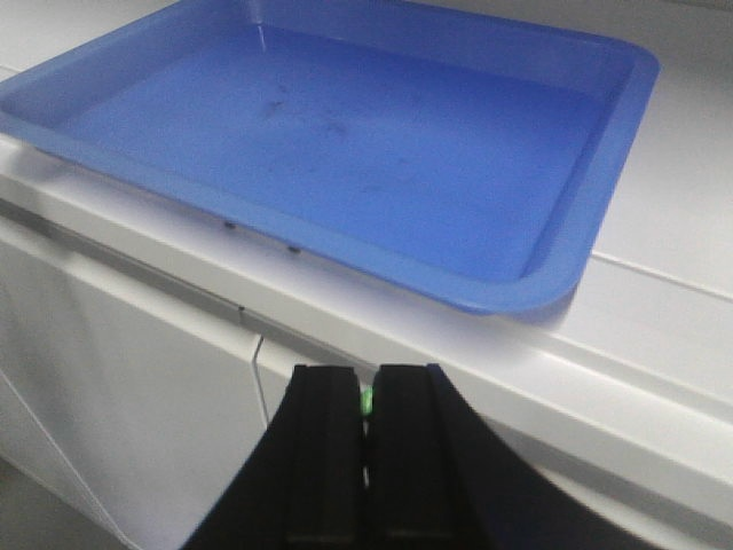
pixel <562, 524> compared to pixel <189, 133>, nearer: pixel <562, 524>
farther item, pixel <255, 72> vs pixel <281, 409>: pixel <255, 72>
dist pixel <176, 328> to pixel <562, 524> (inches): 12.3
